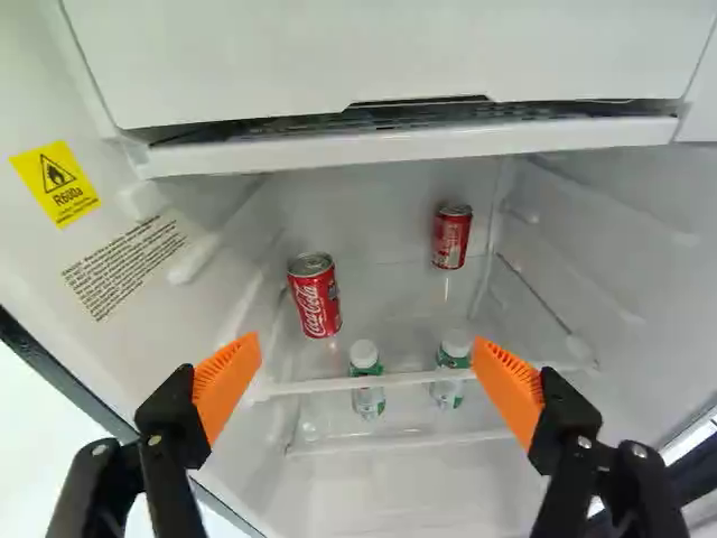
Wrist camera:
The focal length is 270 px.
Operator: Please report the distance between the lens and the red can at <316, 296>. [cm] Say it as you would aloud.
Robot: Thirty-one centimetres.
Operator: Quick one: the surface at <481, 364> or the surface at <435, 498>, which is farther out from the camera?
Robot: The surface at <435, 498>.
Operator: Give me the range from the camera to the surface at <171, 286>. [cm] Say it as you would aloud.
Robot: Nineteen centimetres.
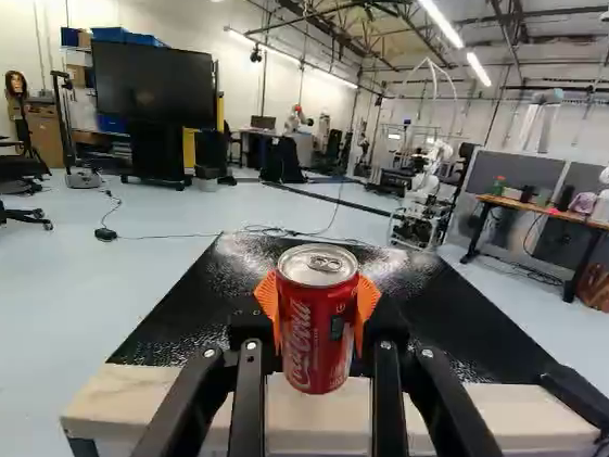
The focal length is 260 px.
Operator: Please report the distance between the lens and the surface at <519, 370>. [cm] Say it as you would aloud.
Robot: Twenty-five centimetres.
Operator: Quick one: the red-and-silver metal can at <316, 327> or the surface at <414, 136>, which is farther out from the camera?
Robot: The surface at <414, 136>.
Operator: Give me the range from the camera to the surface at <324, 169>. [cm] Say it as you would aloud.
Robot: Seven hundred twenty-four centimetres.
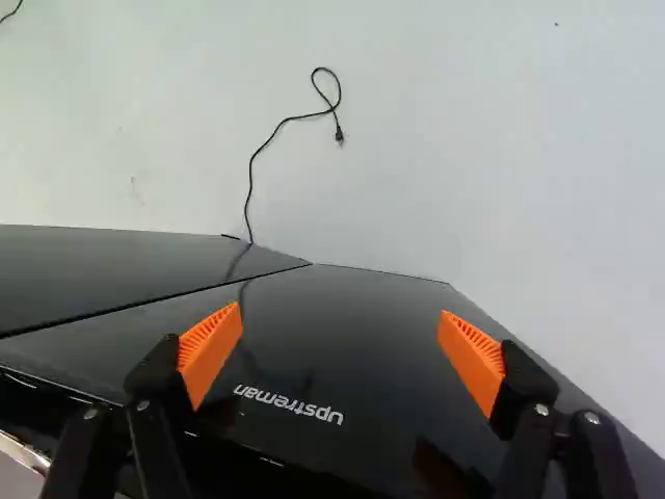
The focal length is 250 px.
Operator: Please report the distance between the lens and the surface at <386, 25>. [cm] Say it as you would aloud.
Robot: Eighty-four centimetres.
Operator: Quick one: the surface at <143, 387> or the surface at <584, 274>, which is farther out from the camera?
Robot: The surface at <584, 274>.
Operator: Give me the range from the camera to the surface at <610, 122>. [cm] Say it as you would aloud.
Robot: Seventy-one centimetres.
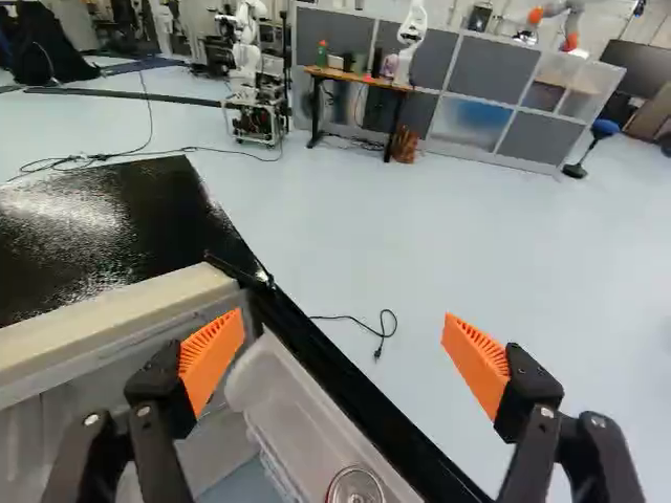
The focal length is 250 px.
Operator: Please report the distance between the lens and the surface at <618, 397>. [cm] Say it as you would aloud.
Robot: One hundred eleven centimetres.
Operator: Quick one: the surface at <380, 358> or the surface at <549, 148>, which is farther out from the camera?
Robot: The surface at <549, 148>.
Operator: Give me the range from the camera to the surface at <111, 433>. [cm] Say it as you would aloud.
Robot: Ten centimetres.
